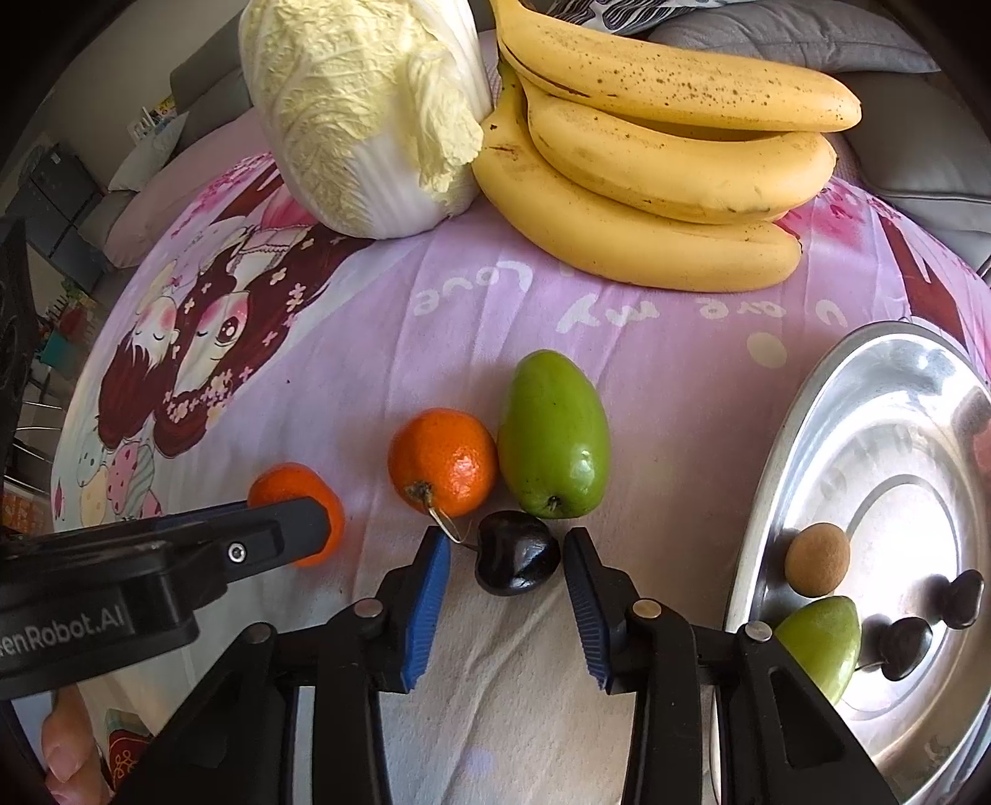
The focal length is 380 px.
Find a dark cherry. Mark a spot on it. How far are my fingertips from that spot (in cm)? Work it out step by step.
Where the fingertips would meet: at (505, 541), depth ≈ 12.9 cm
Dark cherry: at (516, 552), depth ≈ 11.4 cm
Ahead = object depth − fingertip depth = 11.4 − 12.9 = -1.5 cm
Right of the fingertips ≈ 0.3 cm
Down from the fingertips ≈ -0.1 cm
Straight-line distance = √(ahead² + right² + down²) = √((-1.5)² + 0.3² + (-0.1)²) = 1.5 cm
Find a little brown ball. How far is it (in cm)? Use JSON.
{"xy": [816, 560], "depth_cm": 8.9}
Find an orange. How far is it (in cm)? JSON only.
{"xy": [442, 462], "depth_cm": 11.4}
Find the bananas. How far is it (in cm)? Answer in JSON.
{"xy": [668, 186], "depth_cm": 11.2}
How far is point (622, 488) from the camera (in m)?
0.128
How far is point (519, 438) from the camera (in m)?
0.115
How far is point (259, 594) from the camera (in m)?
0.138
